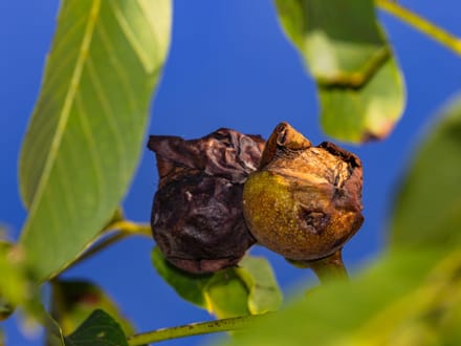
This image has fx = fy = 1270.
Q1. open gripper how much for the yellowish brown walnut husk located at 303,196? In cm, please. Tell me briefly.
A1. Maybe 3.8 cm.

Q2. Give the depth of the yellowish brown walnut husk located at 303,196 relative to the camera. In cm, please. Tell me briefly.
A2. Somewhere near 40.7 cm.

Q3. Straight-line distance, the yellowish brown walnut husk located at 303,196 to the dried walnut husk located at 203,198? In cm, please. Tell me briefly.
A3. It comes to 5.0 cm.

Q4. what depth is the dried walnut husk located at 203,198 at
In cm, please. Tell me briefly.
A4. Approximately 44.3 cm.

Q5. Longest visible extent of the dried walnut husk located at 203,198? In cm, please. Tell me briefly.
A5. Probably 4.9 cm.

